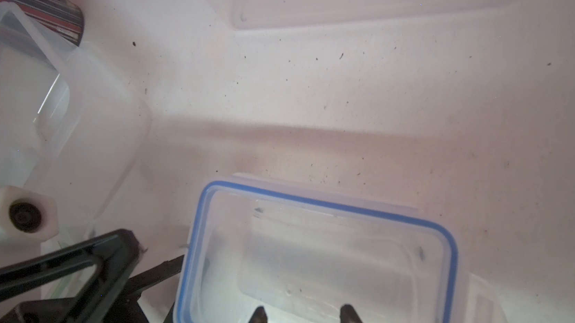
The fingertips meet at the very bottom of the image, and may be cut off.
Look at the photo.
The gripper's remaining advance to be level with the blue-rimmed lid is 72 mm.
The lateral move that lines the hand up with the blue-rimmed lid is 11 mm left.
